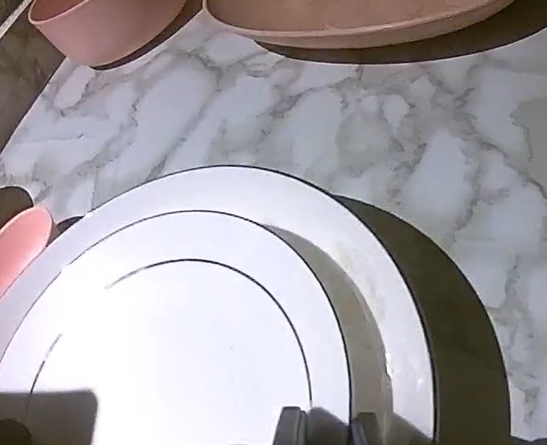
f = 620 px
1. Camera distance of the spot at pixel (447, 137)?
23.6 centimetres, roughly.
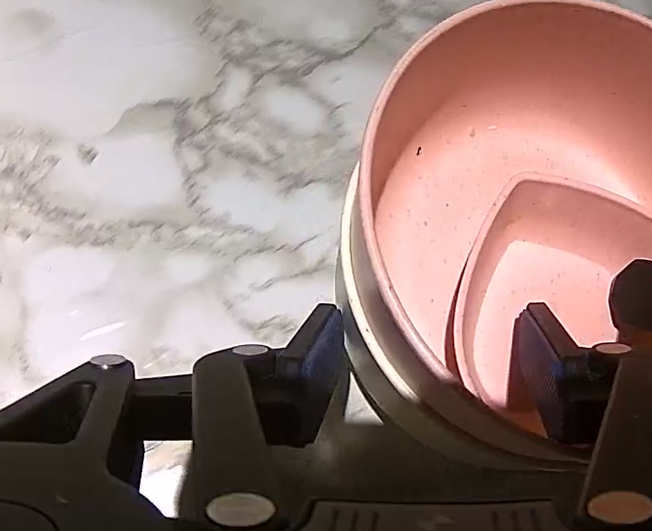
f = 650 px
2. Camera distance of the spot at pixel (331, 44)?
29.3 centimetres, roughly.
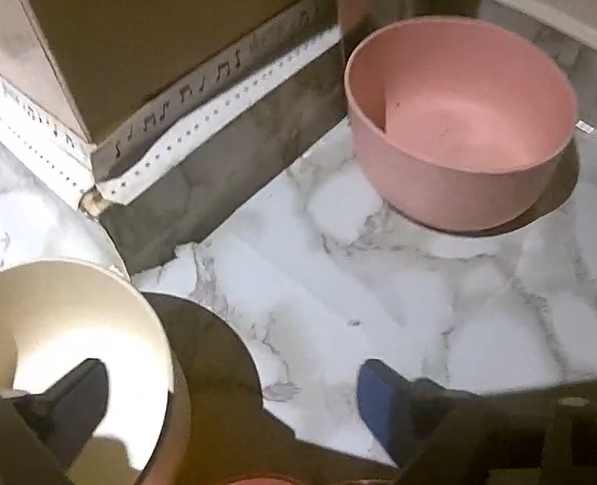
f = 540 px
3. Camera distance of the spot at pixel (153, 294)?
25.0 centimetres, roughly.
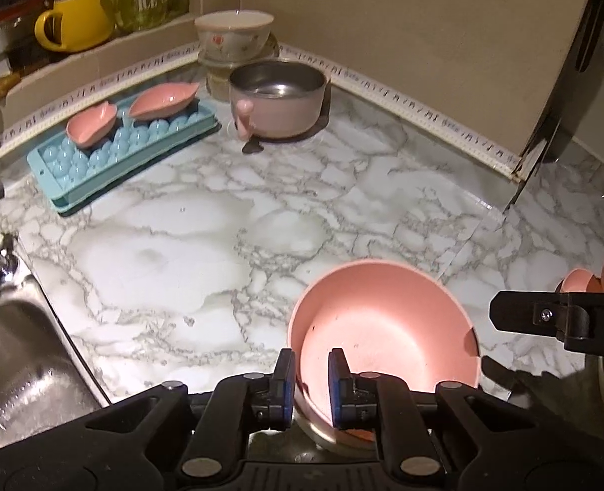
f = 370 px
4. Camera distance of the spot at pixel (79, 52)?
39.7 centimetres, roughly.
